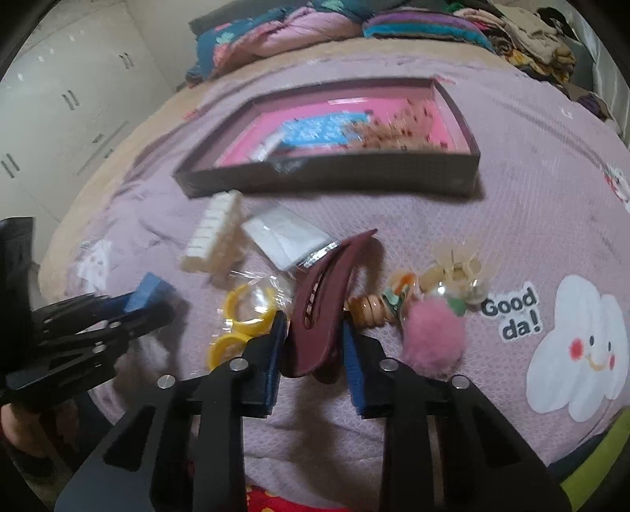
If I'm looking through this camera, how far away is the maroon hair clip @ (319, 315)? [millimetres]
roughly 111mm
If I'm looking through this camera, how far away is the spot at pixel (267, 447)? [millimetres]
roughly 118mm
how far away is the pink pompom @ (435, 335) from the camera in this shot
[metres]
roughly 0.099m
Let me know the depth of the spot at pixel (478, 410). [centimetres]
roughly 5.1cm
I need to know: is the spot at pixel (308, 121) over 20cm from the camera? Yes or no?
yes
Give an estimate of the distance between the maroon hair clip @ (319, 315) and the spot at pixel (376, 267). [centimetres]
roughly 6.0cm
